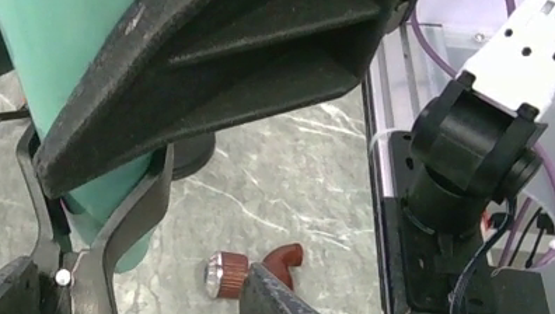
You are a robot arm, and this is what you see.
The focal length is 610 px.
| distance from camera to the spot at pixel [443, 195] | 52.2 cm |
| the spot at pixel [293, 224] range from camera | 55.8 cm |
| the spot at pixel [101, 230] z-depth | 15.4 cm |
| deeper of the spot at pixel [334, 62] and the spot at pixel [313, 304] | the spot at pixel [313, 304] |
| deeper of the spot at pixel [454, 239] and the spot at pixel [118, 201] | the spot at pixel [454, 239] |
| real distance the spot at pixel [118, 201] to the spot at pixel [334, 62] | 6.6 cm |
